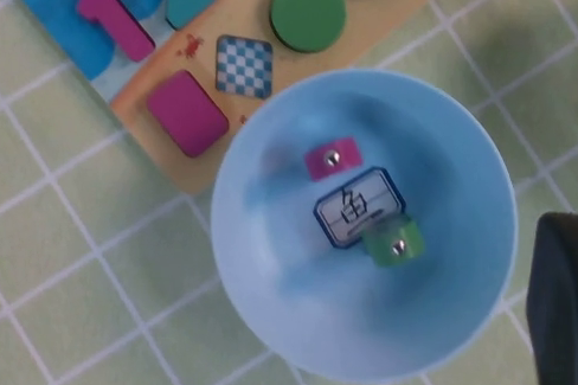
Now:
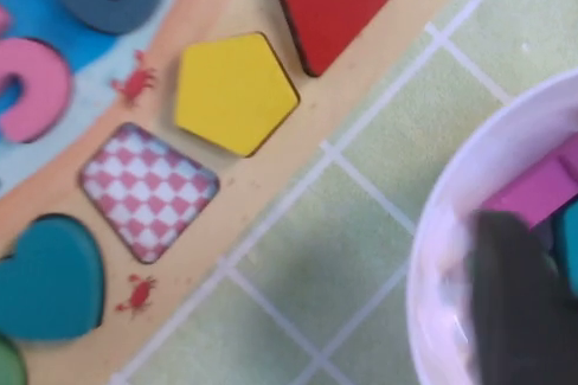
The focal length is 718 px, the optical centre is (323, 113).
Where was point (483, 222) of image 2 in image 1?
on the gripper
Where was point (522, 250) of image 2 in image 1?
on the gripper
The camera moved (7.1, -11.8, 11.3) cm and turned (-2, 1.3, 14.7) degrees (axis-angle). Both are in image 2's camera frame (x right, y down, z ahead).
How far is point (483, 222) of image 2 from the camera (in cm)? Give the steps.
Match in image 1: it moves with the camera, so can't triangulate
Estimated depth ≈ 10.8 cm
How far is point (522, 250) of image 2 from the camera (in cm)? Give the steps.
Match in image 1: it moves with the camera, so can't triangulate
Estimated depth ≈ 9.7 cm
